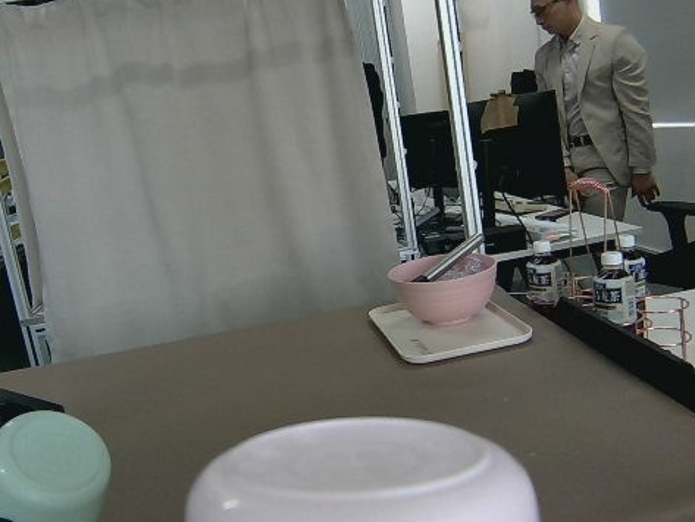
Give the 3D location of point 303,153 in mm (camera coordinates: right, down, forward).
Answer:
(-130, -317, 1994)

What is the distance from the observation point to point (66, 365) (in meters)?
1.358

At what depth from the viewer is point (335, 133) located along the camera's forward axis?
6.595 ft

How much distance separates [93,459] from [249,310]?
1.627 m

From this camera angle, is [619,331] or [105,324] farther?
[105,324]

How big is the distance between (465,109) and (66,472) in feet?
3.902

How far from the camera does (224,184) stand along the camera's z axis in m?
1.966

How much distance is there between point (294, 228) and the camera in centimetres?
201.0

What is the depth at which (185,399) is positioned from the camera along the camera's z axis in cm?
109.0

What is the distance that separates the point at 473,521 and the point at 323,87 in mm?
1982

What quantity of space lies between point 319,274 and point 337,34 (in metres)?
0.711

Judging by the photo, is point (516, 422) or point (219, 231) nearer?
point (516, 422)

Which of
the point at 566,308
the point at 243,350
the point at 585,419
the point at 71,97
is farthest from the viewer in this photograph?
the point at 71,97

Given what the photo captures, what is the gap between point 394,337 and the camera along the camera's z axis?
47.75 inches

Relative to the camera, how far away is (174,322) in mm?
1982

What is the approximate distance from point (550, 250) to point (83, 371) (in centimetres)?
91.5

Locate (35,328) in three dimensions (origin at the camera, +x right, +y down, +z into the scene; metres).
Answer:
(-0.930, 0.203, 1.982)

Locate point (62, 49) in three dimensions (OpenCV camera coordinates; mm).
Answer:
(-804, -597, 1851)

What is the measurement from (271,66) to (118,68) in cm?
43.6

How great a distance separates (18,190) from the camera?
189.0 cm

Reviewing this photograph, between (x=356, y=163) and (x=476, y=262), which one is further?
(x=356, y=163)

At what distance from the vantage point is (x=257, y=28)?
6.363ft

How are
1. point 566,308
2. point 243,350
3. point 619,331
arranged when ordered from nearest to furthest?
point 619,331 → point 566,308 → point 243,350
